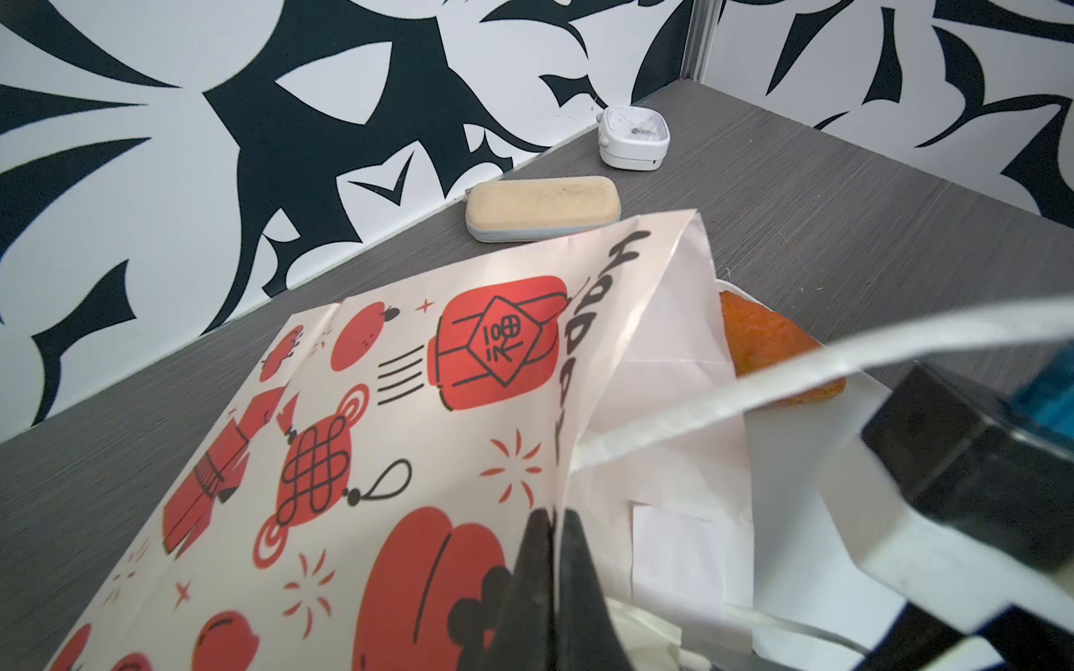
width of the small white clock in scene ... 10 centimeters
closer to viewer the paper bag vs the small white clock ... the paper bag
